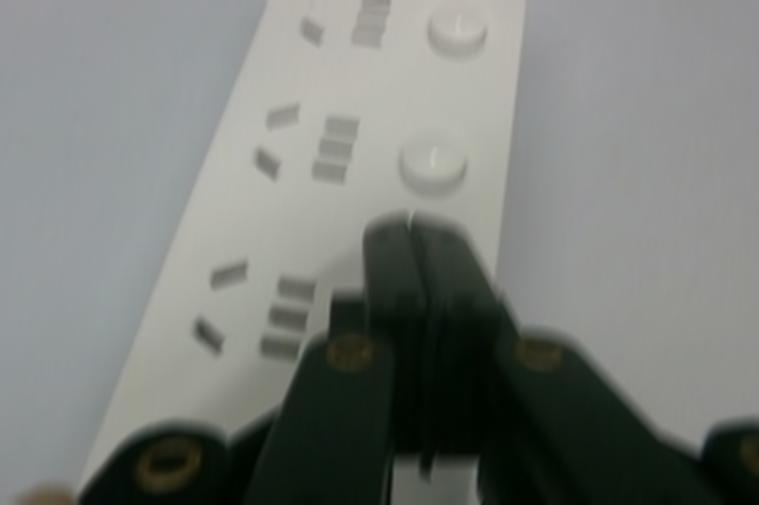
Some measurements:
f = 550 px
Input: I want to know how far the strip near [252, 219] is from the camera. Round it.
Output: about 12 cm
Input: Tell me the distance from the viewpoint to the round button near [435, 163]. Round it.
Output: about 12 cm
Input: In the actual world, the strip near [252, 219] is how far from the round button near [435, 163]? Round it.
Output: about 4 cm
